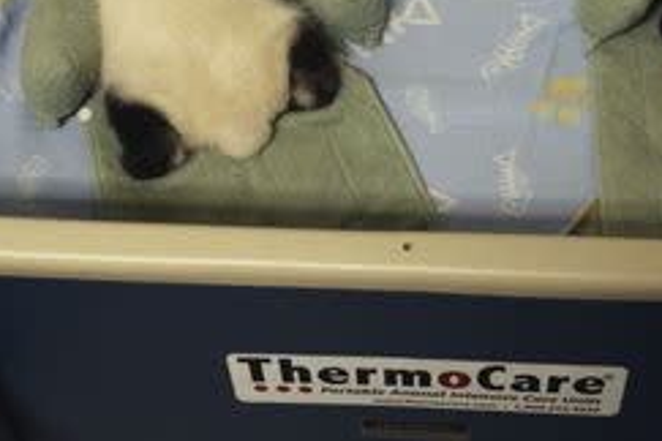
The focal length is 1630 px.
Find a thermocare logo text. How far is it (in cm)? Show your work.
Location: (429, 385)
Opposite edges: (230, 374), (622, 390)
Span in pixels = sqrt((622 - 230)^2 + (390 - 374)^2) = 392 px
True span ≈ 30.9 cm
Distance from the camera = focal length * true span / span in pixels = 1630 * 30.9 / 392 = 128.5 cm
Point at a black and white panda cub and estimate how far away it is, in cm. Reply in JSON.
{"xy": [202, 1], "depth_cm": 139.3}
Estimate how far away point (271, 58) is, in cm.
142.0
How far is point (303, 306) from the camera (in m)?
1.204
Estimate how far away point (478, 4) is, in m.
1.605
